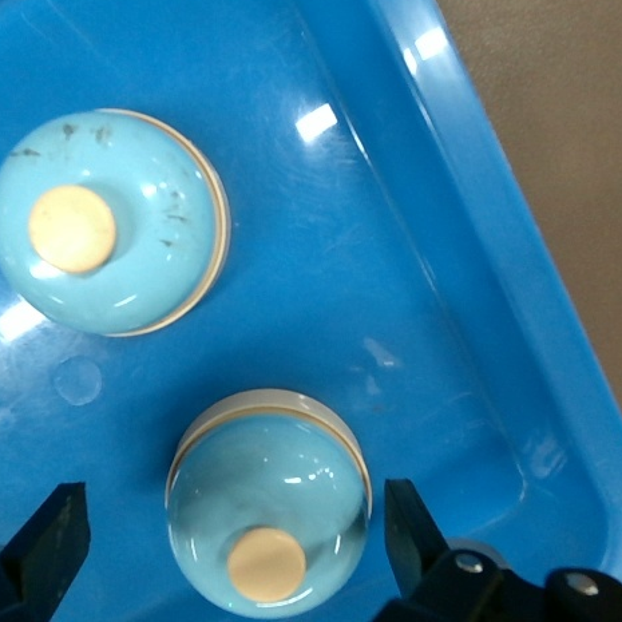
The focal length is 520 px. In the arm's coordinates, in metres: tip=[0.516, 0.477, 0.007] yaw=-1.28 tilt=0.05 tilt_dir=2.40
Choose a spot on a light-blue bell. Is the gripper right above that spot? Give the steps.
Light-blue bell: pixel (268, 514)
Spot straight below the gripper: (235, 491)
Offset right in the image ≈ 0.012 m
Offset up in the image ≈ 0.011 m, ignoring height (the point only appears below the landing spot because of the viewpoint)
Image right, in the arm's axes = (cos(yaw), sin(yaw)) = (cos(-1.28), sin(-1.28)) = (0.287, -0.958)
Image up, in the arm's axes = (-sin(yaw), cos(yaw)) = (0.958, 0.287)
Move = offset right × image right + offset up × image up = 0.012 × (0.287, -0.958) + 0.011 × (0.958, 0.287) = (0.014, -0.008) m
Target = tip + move = (0.516, 0.477) + (0.014, -0.008) = (0.530, 0.469) m
Length of the move = √(0.014² + (-0.008)²) = 0.016 m
Lined up (within 0.02 m)? 0.016 < 0.02, so yes
